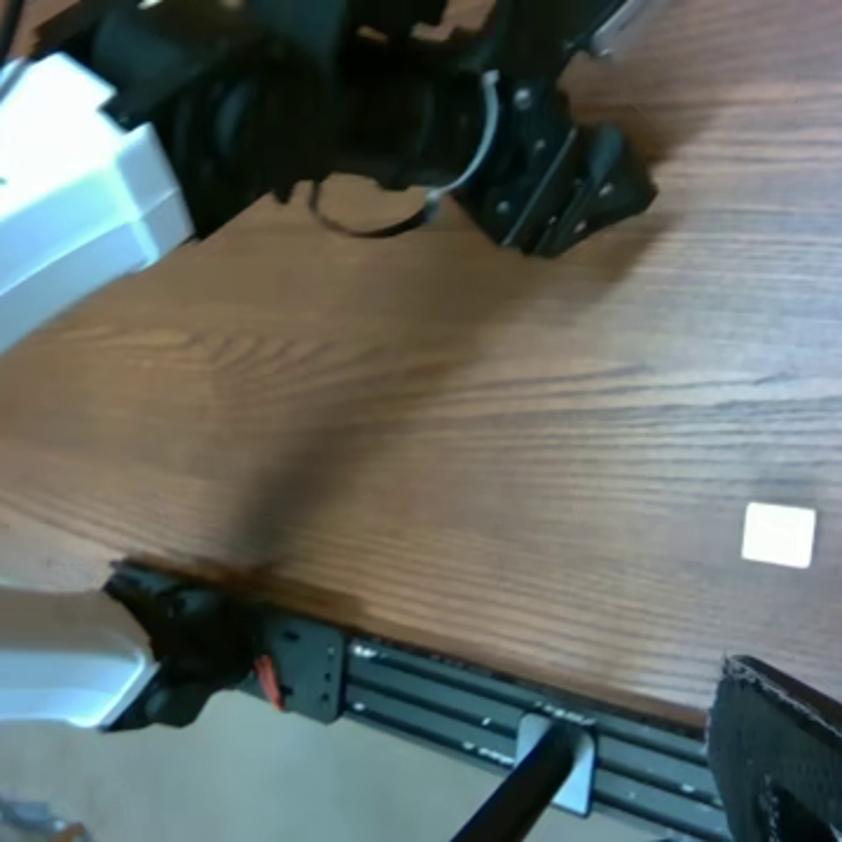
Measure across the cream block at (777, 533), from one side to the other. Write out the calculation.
Actual size ≈ 3.0 cm
Edge pixels: (774, 564), (781, 506)
Apparent size = √((781 − 774)² + (564 − 506)²) = 58 px
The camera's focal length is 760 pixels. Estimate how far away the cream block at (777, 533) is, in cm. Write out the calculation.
Depth = focal length × actual size / apparent size = 760 × 3.0 / 58 = 39.3 cm
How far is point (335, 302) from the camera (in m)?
0.57
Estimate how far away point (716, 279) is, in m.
0.43
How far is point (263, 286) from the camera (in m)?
0.61
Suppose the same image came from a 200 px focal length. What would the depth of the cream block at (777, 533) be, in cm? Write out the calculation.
Depth = focal length × actual size / apparent size = 200 × 3.0 / 58 = 10.3 cm
